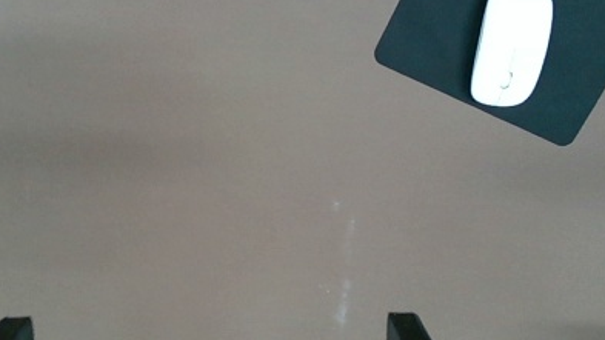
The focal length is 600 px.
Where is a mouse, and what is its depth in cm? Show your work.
Position in the image: (514, 36)
Edges: (479, 37), (546, 50)
Size in pixels = √((546 − 479)² + (50 − 37)²) = 68 px
Actual size ≈ 5.9 cm
Distance from the camera = focal length × actual size / size in pixels = 600 × 5.9 / 68 = 52.1 cm
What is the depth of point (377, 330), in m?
0.61
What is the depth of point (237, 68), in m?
0.55
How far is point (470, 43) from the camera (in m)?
0.53
